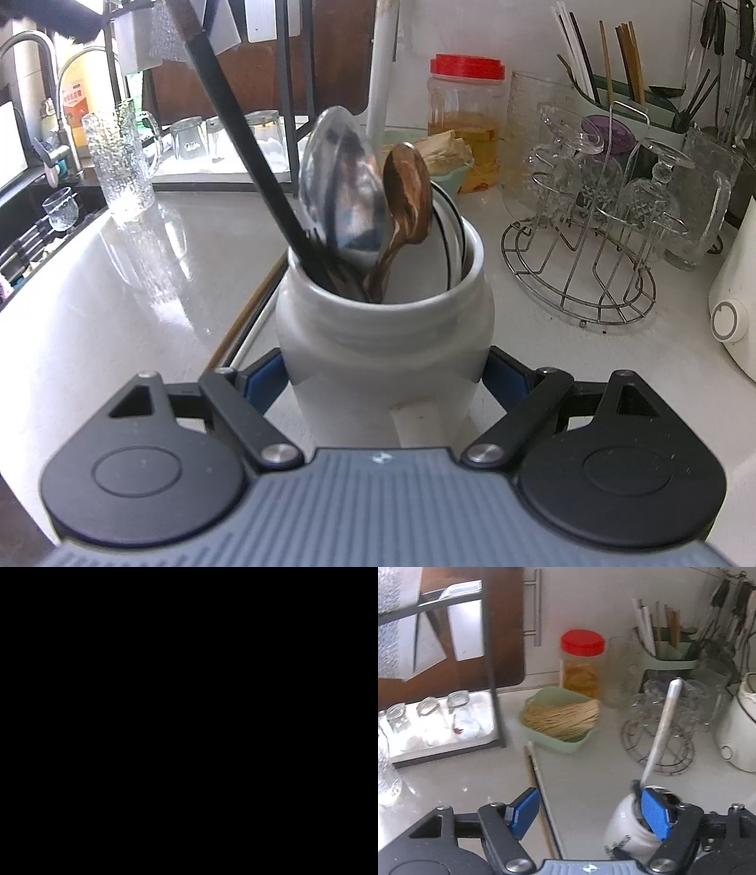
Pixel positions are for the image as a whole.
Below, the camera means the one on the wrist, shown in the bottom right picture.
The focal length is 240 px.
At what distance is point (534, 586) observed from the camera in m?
0.41

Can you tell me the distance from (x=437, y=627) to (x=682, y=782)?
0.51 meters

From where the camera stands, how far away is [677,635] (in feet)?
1.63

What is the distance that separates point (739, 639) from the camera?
52.6 cm

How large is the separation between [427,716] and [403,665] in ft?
0.46

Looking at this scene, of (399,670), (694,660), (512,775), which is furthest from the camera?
(694,660)

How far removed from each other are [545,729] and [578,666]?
14.7 centimetres

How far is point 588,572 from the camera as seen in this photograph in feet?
1.44

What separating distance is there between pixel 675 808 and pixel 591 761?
0.38 m

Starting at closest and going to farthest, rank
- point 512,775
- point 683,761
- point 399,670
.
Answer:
point 399,670, point 512,775, point 683,761

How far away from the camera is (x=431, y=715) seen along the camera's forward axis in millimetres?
429

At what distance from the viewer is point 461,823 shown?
3.42 inches

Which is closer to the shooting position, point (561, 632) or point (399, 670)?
point (399, 670)

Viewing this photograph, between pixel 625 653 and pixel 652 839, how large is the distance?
407mm

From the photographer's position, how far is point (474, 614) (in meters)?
0.29

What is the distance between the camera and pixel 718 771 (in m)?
0.46

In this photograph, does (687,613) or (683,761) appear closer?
(683,761)

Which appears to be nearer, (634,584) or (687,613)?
(634,584)

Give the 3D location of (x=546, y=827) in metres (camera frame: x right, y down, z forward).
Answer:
(-0.034, 0.168, 0.364)

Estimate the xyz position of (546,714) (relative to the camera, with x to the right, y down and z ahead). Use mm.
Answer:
(-37, -14, 461)

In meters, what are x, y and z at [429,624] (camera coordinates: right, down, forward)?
(-0.201, -0.141, 0.295)

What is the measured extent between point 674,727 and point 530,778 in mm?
354

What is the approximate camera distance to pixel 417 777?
40.4 cm
